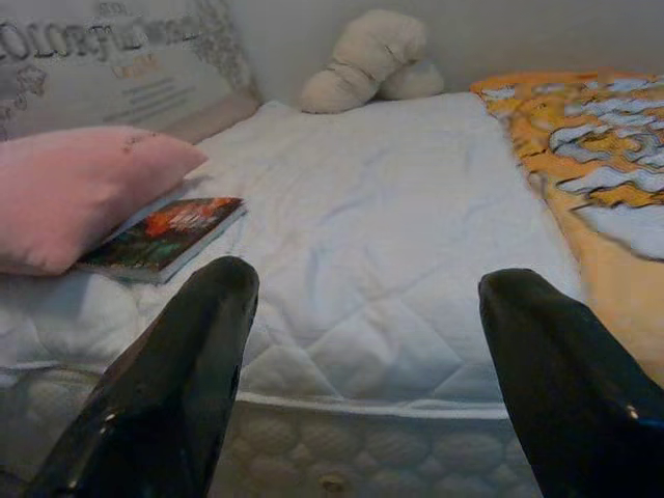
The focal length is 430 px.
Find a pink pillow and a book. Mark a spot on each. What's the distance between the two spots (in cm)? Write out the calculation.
Pink pillow: at (74, 192), depth ≈ 54.7 cm
Book: at (166, 237), depth ≈ 57.7 cm
Offset in the image plane ≈ 12.2 cm
Depth offset = 57.7 - 54.7 = 3.0 cm
Total distance = √(offset in the image plane² + depth offset²) = √(12.2² + 3.0²) = 12.6 cm
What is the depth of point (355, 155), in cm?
82.2
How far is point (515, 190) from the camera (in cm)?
58.0
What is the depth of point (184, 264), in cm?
52.9
